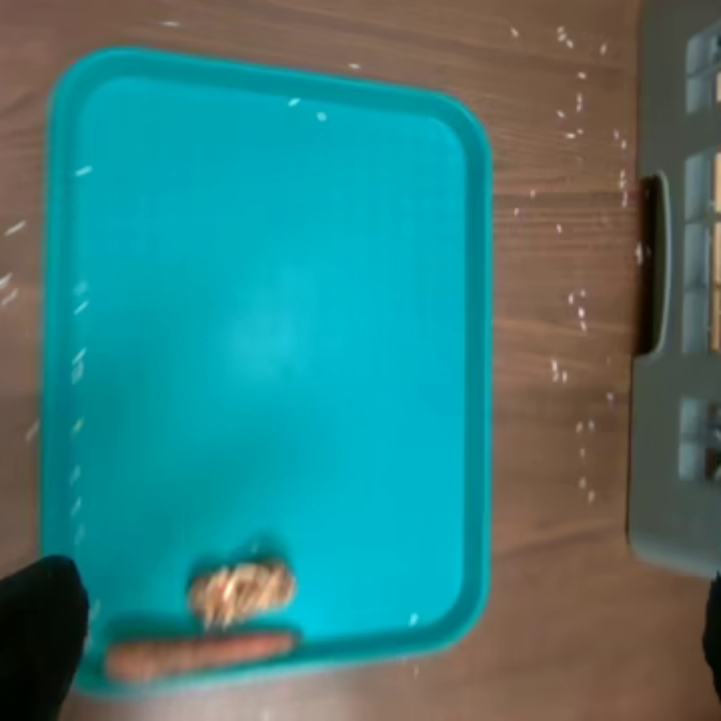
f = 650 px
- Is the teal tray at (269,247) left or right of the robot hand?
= left
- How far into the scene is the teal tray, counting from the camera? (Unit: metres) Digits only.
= 0.46
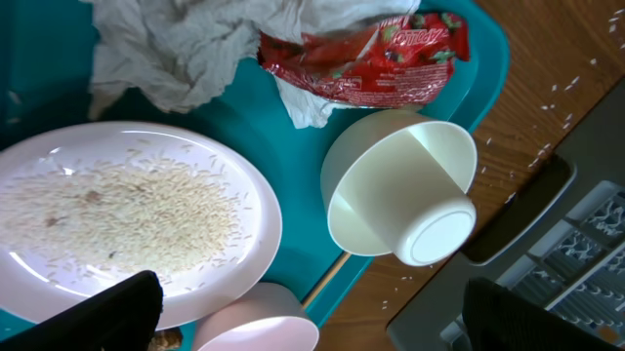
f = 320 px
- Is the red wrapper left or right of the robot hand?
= right
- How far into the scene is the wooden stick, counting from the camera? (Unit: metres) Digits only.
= 0.32
